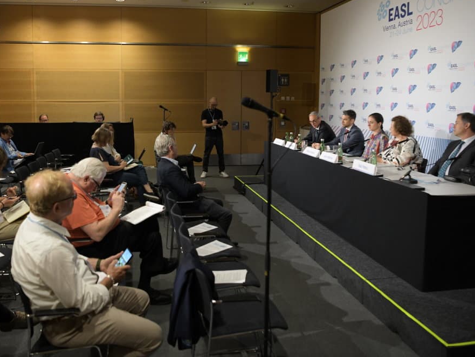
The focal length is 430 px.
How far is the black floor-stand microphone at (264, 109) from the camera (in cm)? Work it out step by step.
Edge pixels: (242, 99), (290, 120)
Physical size parallel to the image plane ≈ 27.1 cm
Apparent size = sqrt((290 - 242)^2 + (120 - 99)^2) = 52 px
Depth = focal length * physical size / apparent size = 430 * 27.1 / 52 = 224.1 cm
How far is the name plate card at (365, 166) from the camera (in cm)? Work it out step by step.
Edge pixels: (352, 162), (376, 171)
Physical size parallel to the image plane ≈ 23.5 cm
Apparent size = sqrt((376 - 352)^2 + (171 - 162)^2) = 26 px
Depth = focal length * physical size / apparent size = 430 * 23.5 / 26 = 388.7 cm
